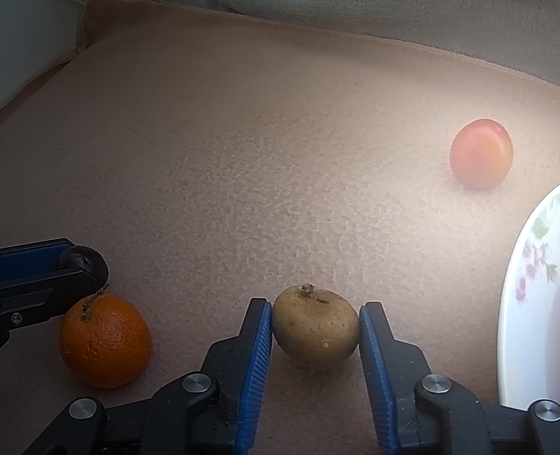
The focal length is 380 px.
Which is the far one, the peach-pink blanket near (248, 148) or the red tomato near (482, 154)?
the peach-pink blanket
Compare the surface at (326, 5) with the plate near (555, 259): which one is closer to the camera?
the plate near (555, 259)
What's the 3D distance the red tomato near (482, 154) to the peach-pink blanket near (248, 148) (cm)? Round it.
12 centimetres
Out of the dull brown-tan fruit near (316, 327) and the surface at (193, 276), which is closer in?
the dull brown-tan fruit near (316, 327)
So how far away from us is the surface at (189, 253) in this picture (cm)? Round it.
17 centimetres
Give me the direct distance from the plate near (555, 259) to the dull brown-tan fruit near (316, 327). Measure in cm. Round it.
9 centimetres
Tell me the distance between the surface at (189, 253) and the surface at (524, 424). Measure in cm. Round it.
14 centimetres
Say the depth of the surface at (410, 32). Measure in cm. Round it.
20 centimetres
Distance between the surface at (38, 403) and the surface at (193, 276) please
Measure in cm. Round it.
10 centimetres
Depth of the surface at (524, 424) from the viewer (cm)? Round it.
6 centimetres
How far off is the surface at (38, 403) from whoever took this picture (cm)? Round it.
13 centimetres
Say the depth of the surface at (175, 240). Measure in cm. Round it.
17 centimetres
